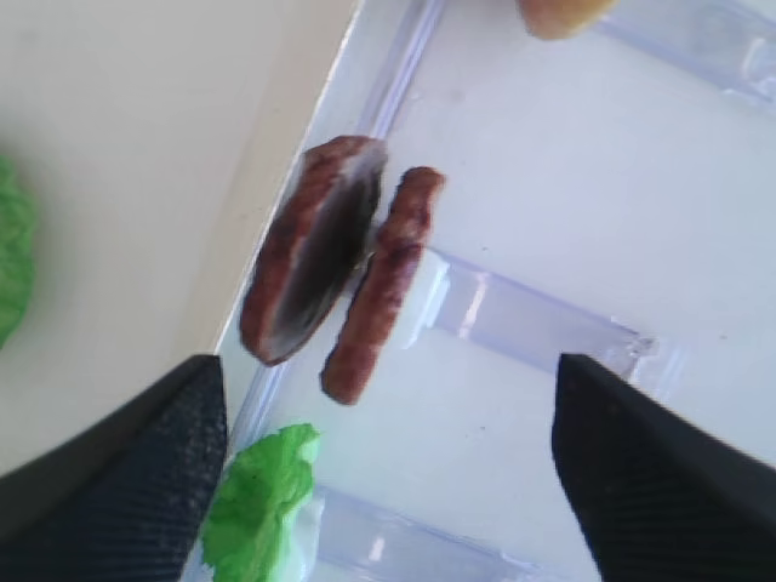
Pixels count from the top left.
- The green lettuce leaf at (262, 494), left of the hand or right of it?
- Left.
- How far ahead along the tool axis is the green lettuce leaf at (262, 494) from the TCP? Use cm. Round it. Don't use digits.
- Eleven centimetres.
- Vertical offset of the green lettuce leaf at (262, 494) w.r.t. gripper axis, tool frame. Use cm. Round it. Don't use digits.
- Down by twelve centimetres.
